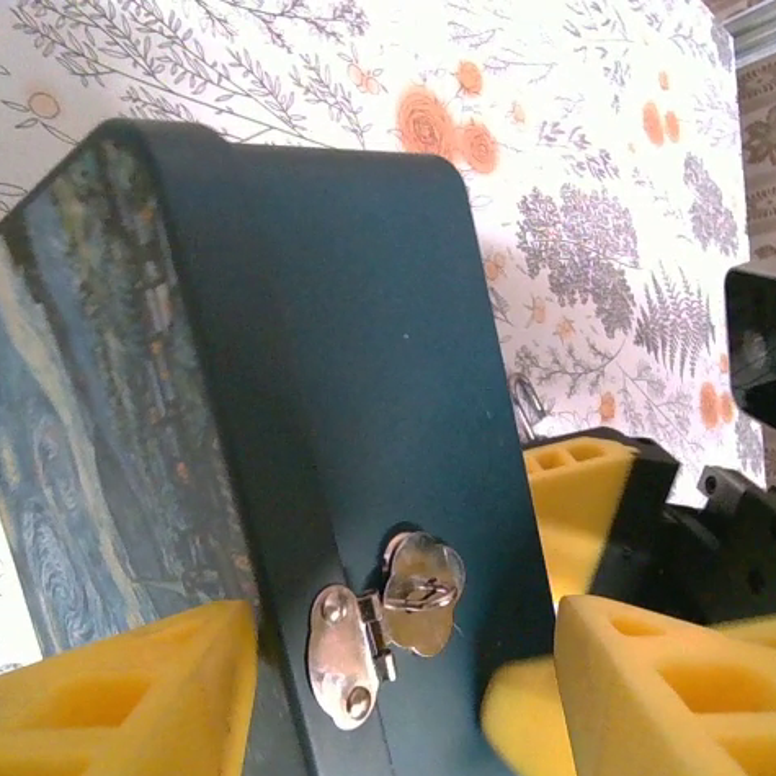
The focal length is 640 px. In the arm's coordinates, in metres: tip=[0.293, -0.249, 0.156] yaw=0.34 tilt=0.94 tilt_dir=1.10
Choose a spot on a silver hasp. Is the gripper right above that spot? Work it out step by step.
Silver hasp: pixel (386, 628)
Going straight down, the gripper lands at: (349, 614)
Offset right in the image ≈ 0.008 m
Offset up in the image ≈ -0.004 m
Image right, in the arm's axes = (cos(yaw), sin(yaw)) = (cos(0.34), sin(0.34)) = (0.943, 0.333)
Image up, in the arm's axes = (-sin(yaw), cos(yaw)) = (-0.333, 0.943)
Move = offset right × image right + offset up × image up = 0.008 × (0.943, 0.333) + (-0.004) × (-0.333, 0.943) = (0.009, -0.001) m
Goal = tip + move = (0.293, -0.249) + (0.009, -0.001) = (0.302, -0.250) m
Length of the move = √(0.009² + (-0.001)²) = 0.009 m
Lined up (within 0.02 m)? 0.009 < 0.02, so yes
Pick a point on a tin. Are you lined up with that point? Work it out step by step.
Tin: pixel (340, 329)
Going straight down, the gripper lands at: (349, 614)
Offset right in the image ≈ -0.002 m
Offset up in the image ≈ 0.046 m
Image right, in the arm's axes = (cos(yaw), sin(yaw)) = (cos(0.34), sin(0.34)) = (0.943, 0.333)
Image up, in the arm's axes = (-sin(yaw), cos(yaw)) = (-0.333, 0.943)
Move = offset right × image right + offset up × image up = -0.002 × (0.943, 0.333) + 0.046 × (-0.333, 0.943) = (-0.017, 0.043) m
Goal = tip + move = (0.293, -0.249) + (-0.017, 0.043) = (0.276, -0.206) m
Length of the move = √((-0.017)² + 0.043²) = 0.046 m
Lined up (within 0.02 m)? 0.046 ≥ 0.02, so no
